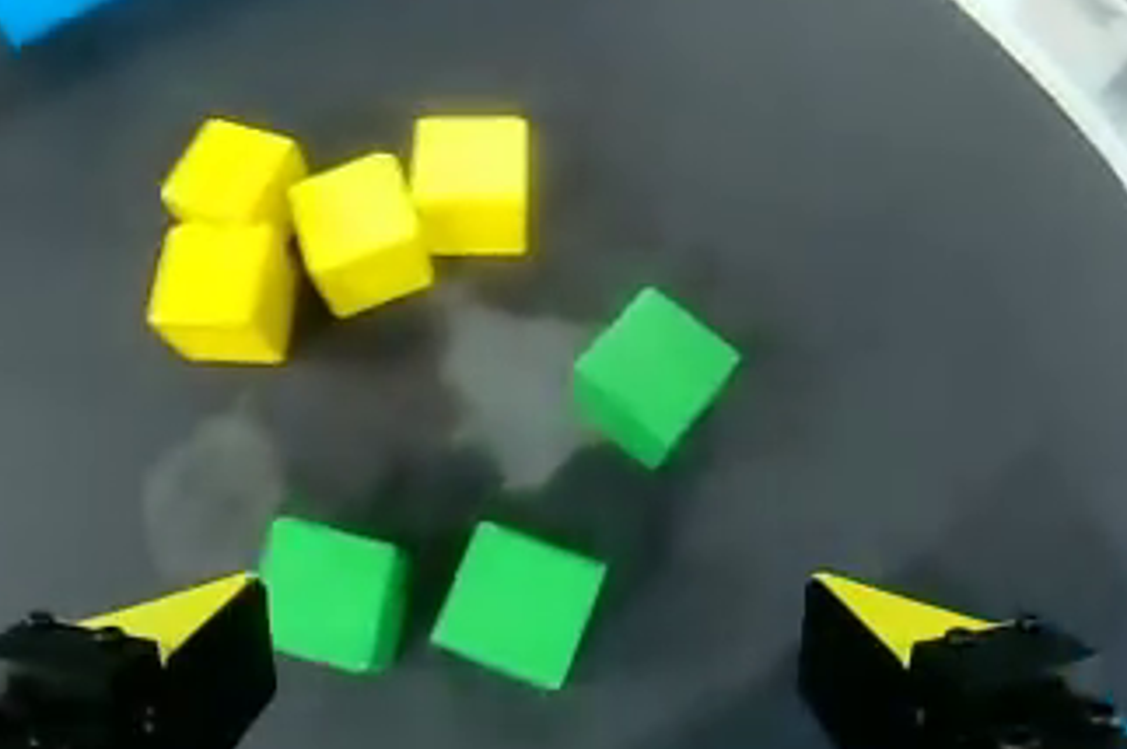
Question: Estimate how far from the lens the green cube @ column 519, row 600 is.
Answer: Somewhere near 5.9 in.

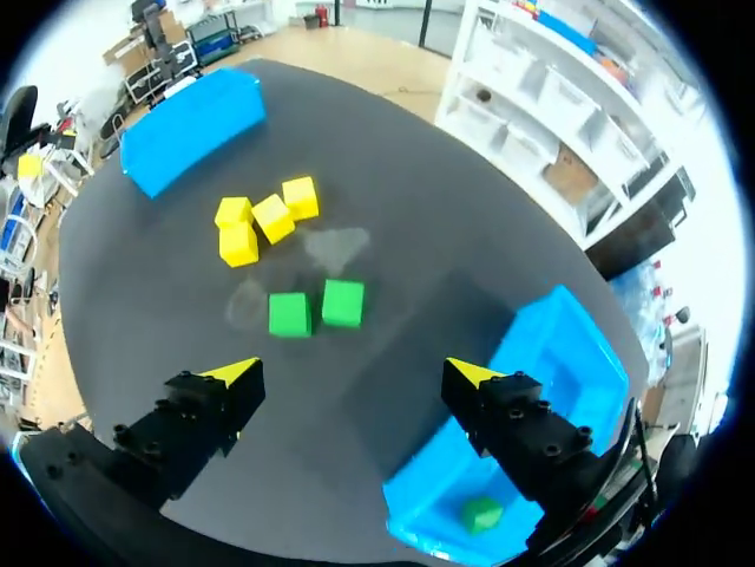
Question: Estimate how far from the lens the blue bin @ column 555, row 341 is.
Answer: Somewhere near 7.6 in.

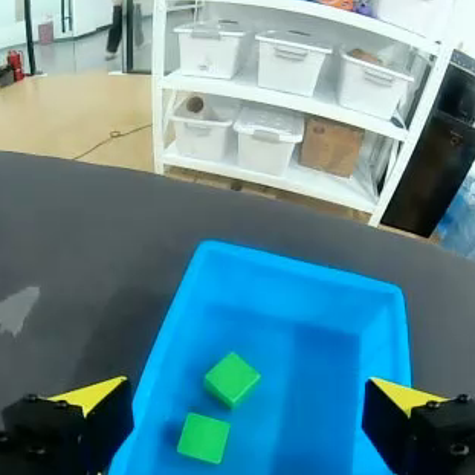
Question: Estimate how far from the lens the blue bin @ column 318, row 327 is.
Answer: Somewhere near 11.4 in.

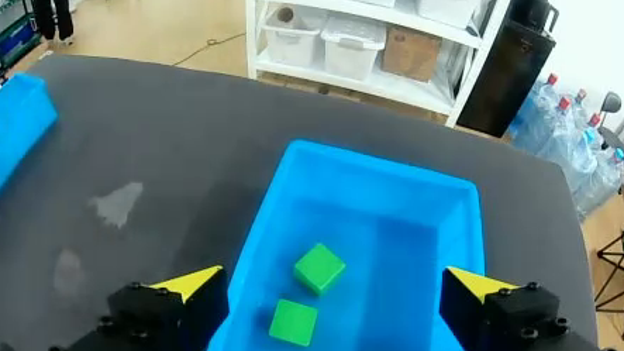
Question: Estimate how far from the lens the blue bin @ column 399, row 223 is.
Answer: Somewhere near 11.4 in.

